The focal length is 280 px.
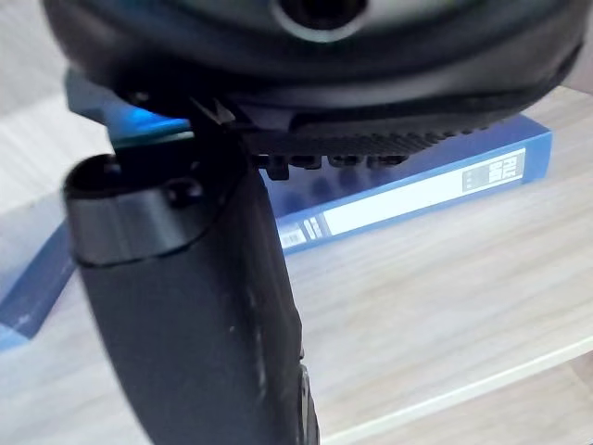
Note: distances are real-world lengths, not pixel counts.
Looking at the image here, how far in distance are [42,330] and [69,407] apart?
93 millimetres

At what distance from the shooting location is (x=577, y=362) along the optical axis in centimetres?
11.1

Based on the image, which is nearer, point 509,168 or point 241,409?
point 241,409

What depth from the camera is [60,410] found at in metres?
0.162

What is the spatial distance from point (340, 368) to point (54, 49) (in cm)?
38.3

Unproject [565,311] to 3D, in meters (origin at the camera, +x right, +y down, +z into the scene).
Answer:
(0.118, 0.038, 0.126)

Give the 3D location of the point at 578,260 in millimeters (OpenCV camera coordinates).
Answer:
(138, 16, 140)

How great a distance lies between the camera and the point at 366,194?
0.185m

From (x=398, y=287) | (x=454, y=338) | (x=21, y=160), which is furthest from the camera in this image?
(x=21, y=160)

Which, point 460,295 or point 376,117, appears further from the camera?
point 460,295

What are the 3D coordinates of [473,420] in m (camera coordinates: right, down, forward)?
(0.066, 0.075, 0.109)

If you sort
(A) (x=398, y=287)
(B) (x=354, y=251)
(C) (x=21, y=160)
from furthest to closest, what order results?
(C) (x=21, y=160)
(B) (x=354, y=251)
(A) (x=398, y=287)

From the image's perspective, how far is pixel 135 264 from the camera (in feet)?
0.139

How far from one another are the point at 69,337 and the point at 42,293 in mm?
63

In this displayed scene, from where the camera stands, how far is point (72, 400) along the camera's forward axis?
0.165 m

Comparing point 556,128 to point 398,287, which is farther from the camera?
point 556,128

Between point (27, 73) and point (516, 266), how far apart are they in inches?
17.73

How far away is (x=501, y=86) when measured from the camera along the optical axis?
1.82 inches

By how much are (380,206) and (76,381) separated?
0.226 metres

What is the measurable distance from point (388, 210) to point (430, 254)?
0.040 m

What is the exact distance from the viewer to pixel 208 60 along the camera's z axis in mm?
41

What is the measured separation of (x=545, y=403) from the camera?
4.18 inches

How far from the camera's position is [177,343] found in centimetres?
4.6
